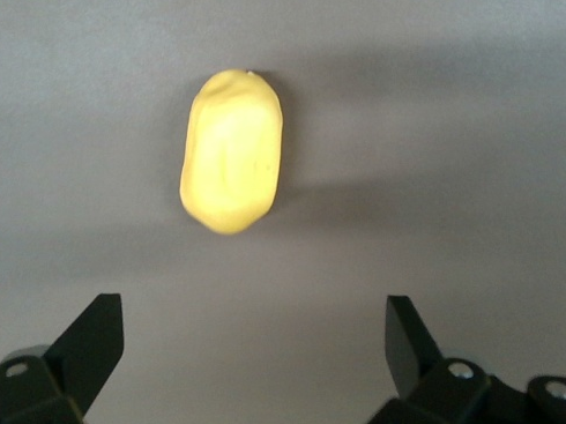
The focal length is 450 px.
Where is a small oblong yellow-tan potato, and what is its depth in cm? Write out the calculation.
Pixel: (235, 127)
Endpoints: (222, 232), (243, 71)
Apparent size = √((243 - 222)² + (232 - 71)²) = 162 px
True size ≈ 9.0 cm
Distance from the camera = focal length · true size / apparent size = 450 · 9.0 / 162 = 25.0 cm
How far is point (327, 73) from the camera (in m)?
0.269
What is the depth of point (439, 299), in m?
0.301
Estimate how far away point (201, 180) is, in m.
0.241
